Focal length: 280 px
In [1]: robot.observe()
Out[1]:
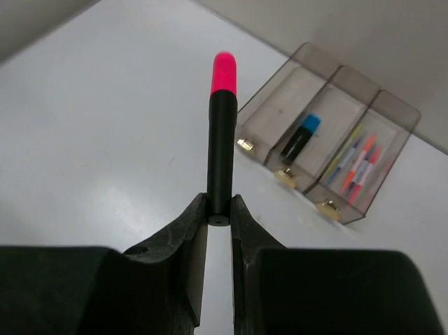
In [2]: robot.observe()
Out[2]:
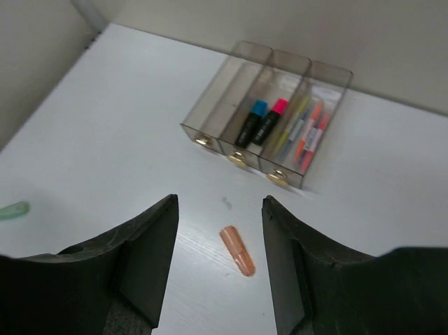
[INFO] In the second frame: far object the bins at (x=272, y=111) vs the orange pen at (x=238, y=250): The bins
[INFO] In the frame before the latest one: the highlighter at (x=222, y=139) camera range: 14.8 cm
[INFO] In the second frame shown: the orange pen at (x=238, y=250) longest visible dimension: 8.8 cm
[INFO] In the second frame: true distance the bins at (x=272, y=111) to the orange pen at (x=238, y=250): 26.6 cm
